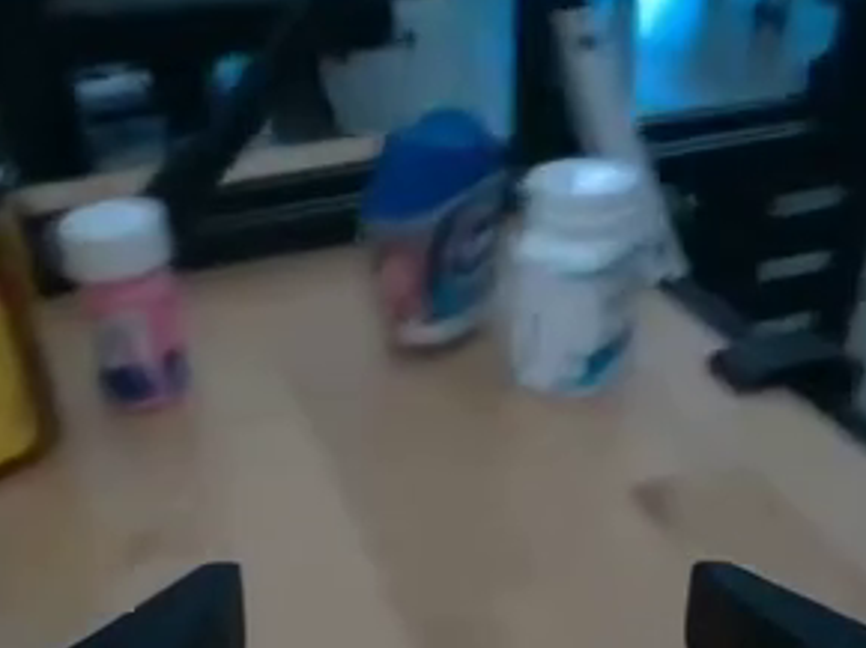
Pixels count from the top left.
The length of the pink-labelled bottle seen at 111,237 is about 8 centimetres.
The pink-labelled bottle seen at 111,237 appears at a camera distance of 36 centimetres.
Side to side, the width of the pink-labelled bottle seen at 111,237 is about 4 centimetres.
